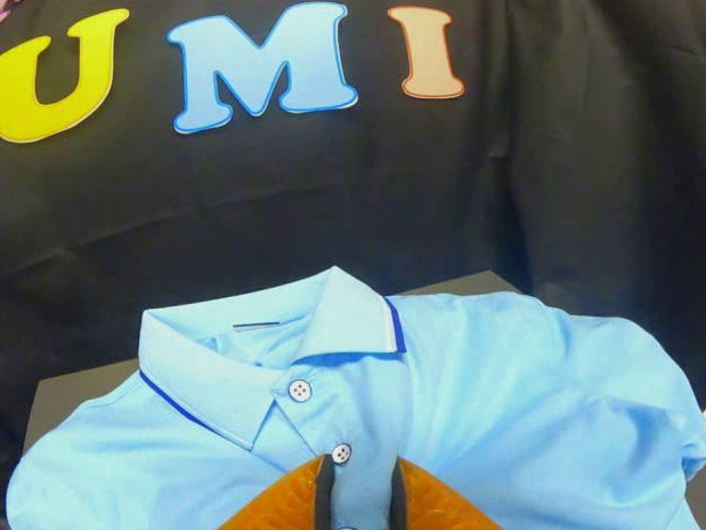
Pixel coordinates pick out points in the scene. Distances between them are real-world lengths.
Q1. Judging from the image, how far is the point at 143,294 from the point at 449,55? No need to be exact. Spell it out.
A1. Ninety-one centimetres

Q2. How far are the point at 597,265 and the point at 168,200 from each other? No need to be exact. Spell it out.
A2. Ninety-one centimetres

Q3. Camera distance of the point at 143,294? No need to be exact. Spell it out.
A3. Sixty-nine centimetres

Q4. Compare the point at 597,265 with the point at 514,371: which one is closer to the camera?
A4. The point at 514,371

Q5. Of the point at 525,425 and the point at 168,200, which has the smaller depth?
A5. The point at 525,425

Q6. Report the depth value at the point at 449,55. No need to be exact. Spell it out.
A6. Seventy-three centimetres

